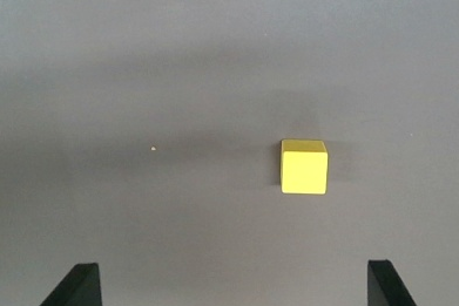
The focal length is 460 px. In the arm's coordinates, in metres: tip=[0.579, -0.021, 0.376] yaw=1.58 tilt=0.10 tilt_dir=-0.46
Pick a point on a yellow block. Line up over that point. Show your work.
Yellow block: pixel (304, 156)
Going straight down, the gripper lands at: (266, 90)
Offset right in the picture: about 0.043 m
Offset up in the picture: about -0.067 m
Picture right, in the arm's axes = (cos(yaw), sin(yaw)) = (cos(1.58), sin(1.58)) = (-0.009, 1.000)
Picture up, in the arm's axes = (-sin(yaw), cos(yaw)) = (-1.000, -0.009)
Move = offset right * picture right + offset up * picture up = 0.043 * (-0.009, 1.000) + (-0.067) * (-1.000, -0.009) = (0.067, 0.044) m
New position = tip + move = (0.579, -0.021) + (0.067, 0.044) = (0.646, 0.023) m
Distance to move = sqrt(0.067^2 + 0.044^2) = 0.080 m
Lined up already (within 0.02 m)? 0.080 >= 0.02, so no
